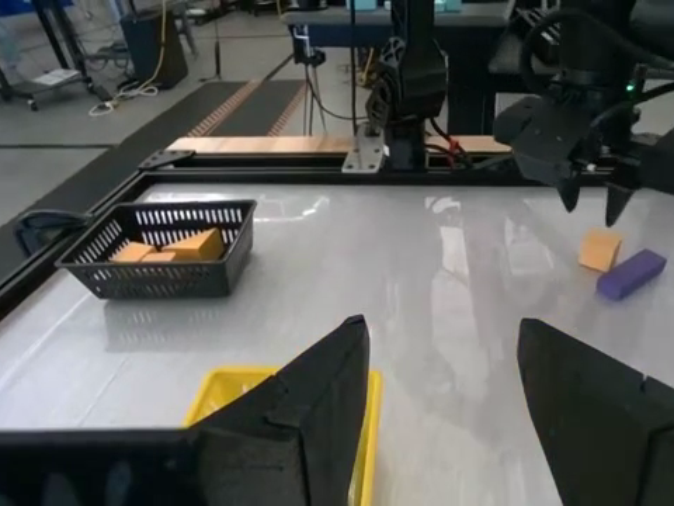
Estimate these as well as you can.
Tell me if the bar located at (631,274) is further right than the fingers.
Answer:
Yes
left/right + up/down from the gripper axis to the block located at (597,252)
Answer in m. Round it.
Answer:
Move 0.19 m to the right and 0.10 m down.
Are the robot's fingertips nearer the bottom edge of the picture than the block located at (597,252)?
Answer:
Yes.
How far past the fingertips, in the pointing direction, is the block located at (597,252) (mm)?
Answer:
It's 357 mm.
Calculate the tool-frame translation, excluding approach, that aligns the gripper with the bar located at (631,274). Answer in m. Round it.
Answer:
To center the bar located at (631,274) on the tool axis, the gripper moves 0.22 m to the right and 0.12 m down.
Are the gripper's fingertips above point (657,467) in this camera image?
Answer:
Yes.
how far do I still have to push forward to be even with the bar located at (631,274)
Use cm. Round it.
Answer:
The bar located at (631,274): 33 cm.
